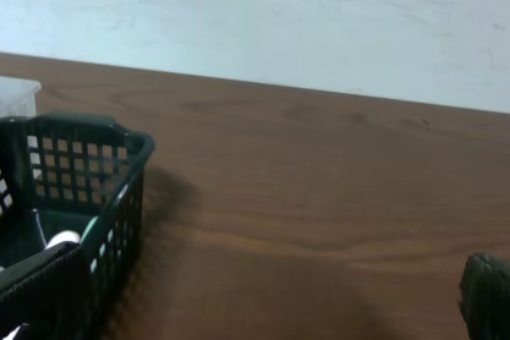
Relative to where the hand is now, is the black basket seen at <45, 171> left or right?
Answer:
Left
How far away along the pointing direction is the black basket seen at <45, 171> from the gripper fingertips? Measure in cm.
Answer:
~20.4 cm
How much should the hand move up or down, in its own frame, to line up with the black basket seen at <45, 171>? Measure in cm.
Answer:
Down 8.9 cm
